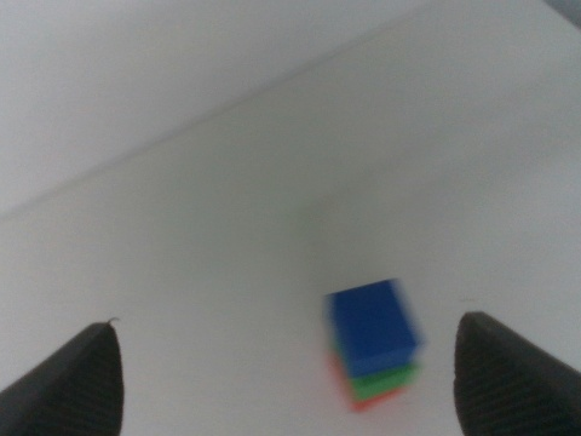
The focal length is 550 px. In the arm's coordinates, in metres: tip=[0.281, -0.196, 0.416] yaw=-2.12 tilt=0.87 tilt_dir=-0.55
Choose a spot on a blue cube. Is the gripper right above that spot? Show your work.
Blue cube: pixel (373, 327)
Where the gripper would land: below the image
Offset right in the image ≈ 0.062 m
Offset up in the image ≈ 0.085 m
Image right, in the arm's axes = (cos(yaw), sin(yaw)) = (cos(-2.12), sin(-2.12)) = (-0.522, -0.853)
Image up, in the arm's axes = (-sin(yaw), cos(yaw)) = (0.853, -0.522)
Move = offset right × image right + offset up × image up = 0.062 × (-0.522, -0.853) + 0.085 × (0.853, -0.522) = (0.040, -0.097) m
Goal = tip + move = (0.281, -0.196) + (0.040, -0.097) = (0.321, -0.293) m
Length of the move = √(0.040² + (-0.097)²) = 0.105 m
Lined up (within 0.02 m)? 0.105 ≥ 0.02, so no
